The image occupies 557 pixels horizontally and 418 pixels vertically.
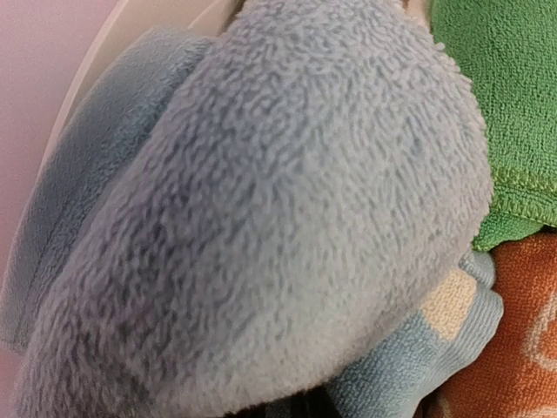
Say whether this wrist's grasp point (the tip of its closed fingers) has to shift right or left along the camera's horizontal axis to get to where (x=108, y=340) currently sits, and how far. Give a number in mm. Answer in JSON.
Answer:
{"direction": "left", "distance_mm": 34}

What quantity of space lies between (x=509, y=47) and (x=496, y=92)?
0.061 feet

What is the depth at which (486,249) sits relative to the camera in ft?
0.29

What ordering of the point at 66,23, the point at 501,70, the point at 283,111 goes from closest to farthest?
the point at 283,111 < the point at 501,70 < the point at 66,23

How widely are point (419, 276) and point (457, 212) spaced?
0.055 feet

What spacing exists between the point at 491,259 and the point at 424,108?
0.237 ft

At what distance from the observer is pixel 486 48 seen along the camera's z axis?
0.07 m

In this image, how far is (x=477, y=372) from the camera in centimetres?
7.4

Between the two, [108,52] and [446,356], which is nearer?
[446,356]

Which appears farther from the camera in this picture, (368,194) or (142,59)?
(142,59)

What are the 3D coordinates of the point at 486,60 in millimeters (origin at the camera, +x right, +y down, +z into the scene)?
(74, -51, 75)

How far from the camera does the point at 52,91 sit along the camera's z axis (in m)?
0.13

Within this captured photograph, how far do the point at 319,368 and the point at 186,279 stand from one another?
0.04 meters

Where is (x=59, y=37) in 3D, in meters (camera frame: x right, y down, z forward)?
(-0.115, -0.094, 0.114)

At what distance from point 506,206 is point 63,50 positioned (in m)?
0.22

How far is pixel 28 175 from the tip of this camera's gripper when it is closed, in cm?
17.3

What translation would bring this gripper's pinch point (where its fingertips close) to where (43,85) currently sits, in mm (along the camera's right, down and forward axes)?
(-129, -123, 30)

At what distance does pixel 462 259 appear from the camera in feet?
0.26

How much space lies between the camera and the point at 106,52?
0.11 meters

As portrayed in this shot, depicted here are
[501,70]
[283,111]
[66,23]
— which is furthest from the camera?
[66,23]

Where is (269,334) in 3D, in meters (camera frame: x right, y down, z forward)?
(0.000, 0.023, 0.052)

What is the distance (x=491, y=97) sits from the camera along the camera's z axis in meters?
0.08

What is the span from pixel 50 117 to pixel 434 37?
0.20m

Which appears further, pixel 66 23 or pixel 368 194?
pixel 66 23

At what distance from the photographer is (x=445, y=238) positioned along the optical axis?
0.194 ft

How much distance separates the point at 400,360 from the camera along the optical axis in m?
0.07

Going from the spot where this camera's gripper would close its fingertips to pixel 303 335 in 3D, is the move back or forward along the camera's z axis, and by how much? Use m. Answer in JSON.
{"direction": "back", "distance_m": 0.038}
